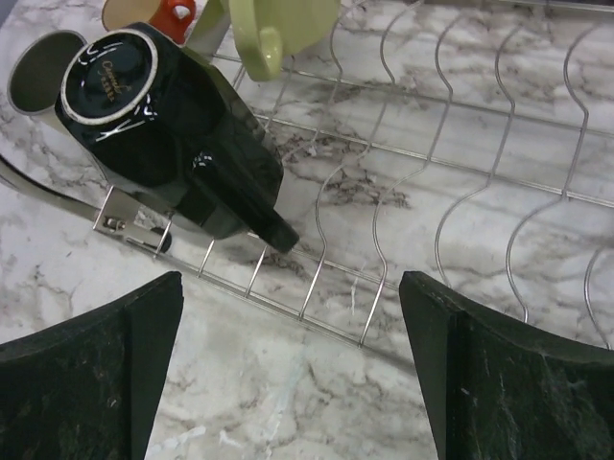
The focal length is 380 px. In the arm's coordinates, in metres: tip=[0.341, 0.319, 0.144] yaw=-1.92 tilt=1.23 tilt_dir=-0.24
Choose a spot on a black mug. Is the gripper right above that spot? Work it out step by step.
Black mug: at (165, 125)
Spot straight below the gripper: (346, 314)
Offset right in the image ≈ -0.046 m
Offset up in the image ≈ 0.061 m
Image right, in the arm's axes = (cos(yaw), sin(yaw)) = (cos(-1.92), sin(-1.92)) = (-0.342, -0.940)
Image up, in the arm's axes = (-sin(yaw), cos(yaw)) = (0.940, -0.342)
Move = offset right × image right + offset up × image up = -0.046 × (-0.342, -0.940) + 0.061 × (0.940, -0.342) = (0.073, 0.022) m
Goal = tip + move = (0.341, 0.319) + (0.073, 0.022) = (0.414, 0.341) m
Distance to move = √(0.073² + 0.022²) = 0.076 m
Lined up (within 0.02 m)? 0.076 ≥ 0.02, so no
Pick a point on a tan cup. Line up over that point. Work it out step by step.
Tan cup: at (36, 74)
Spot straight below the gripper: (346, 314)
Offset right in the image ≈ -0.231 m
Offset up in the image ≈ 0.191 m
Image right, in the arm's axes = (cos(yaw), sin(yaw)) = (cos(-1.92), sin(-1.92)) = (-0.342, -0.940)
Image up, in the arm's axes = (-sin(yaw), cos(yaw)) = (0.940, -0.342)
Move = offset right × image right + offset up × image up = -0.231 × (-0.342, -0.940) + 0.191 × (0.940, -0.342) = (0.259, 0.152) m
Goal = tip + move = (0.341, 0.319) + (0.259, 0.152) = (0.600, 0.471) m
Distance to move = √(0.259² + 0.152²) = 0.300 m
Lined up before moving (within 0.02 m)? 0.300 ≥ 0.02, so no
